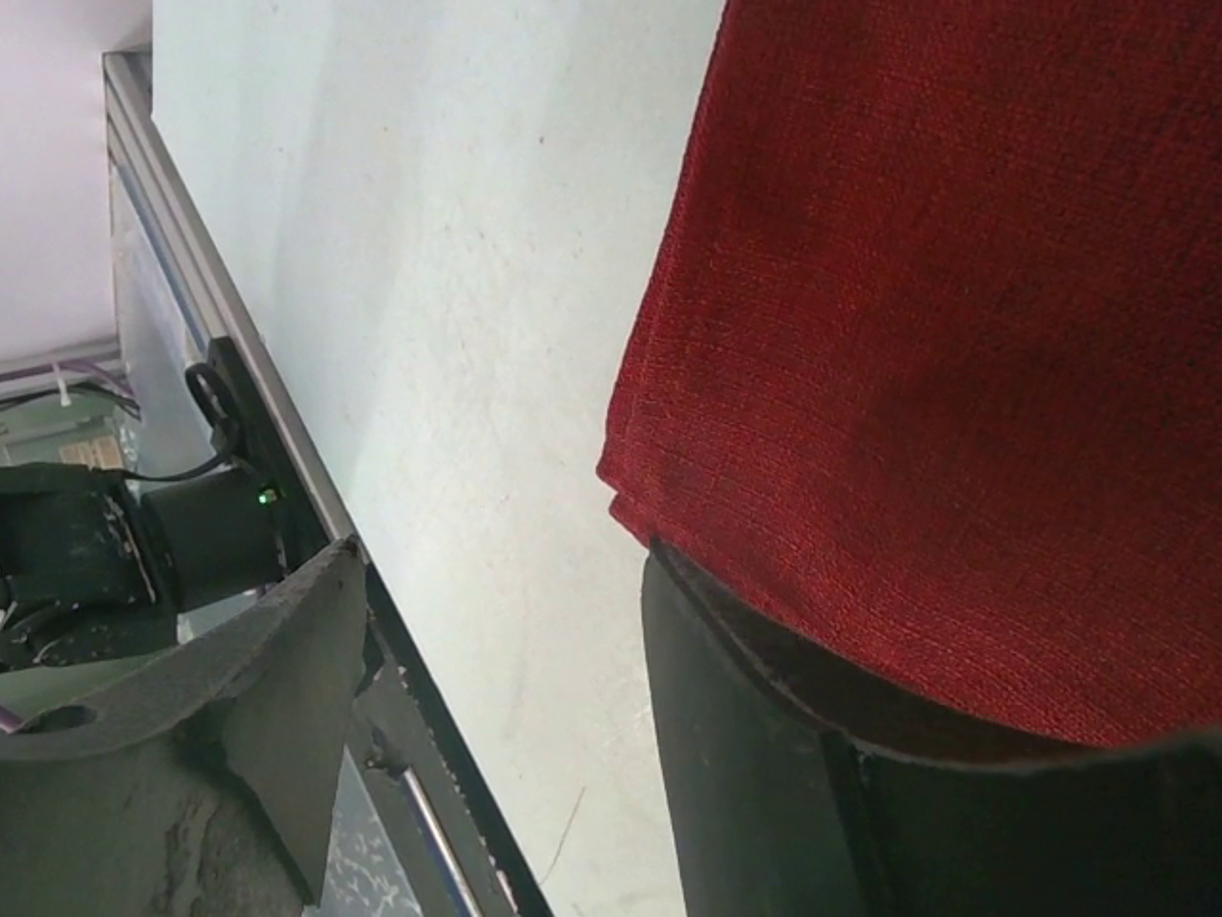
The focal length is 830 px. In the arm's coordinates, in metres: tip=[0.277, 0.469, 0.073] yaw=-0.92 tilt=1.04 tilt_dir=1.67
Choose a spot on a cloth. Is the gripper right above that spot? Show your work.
Cloth: at (961, 421)
Spot straight below the gripper: (698, 483)
Offset right in the picture ≈ 0.049 m
Offset up in the picture ≈ 0.030 m
Picture right, in the arm's axes = (cos(yaw), sin(yaw)) = (cos(-0.92), sin(-0.92)) = (0.606, -0.796)
Picture up, in the arm's axes = (-sin(yaw), cos(yaw)) = (0.796, 0.606)
Move = offset right · picture right + offset up · picture up = 0.049 · (0.606, -0.796) + 0.030 · (0.796, 0.606) = (0.054, -0.021) m
Target = tip + move = (0.277, 0.469) + (0.054, -0.021) = (0.331, 0.448) m
Distance to move = √(0.054² + (-0.021)²) = 0.058 m
Lined up (within 0.02 m)? 0.058 ≥ 0.02, so no
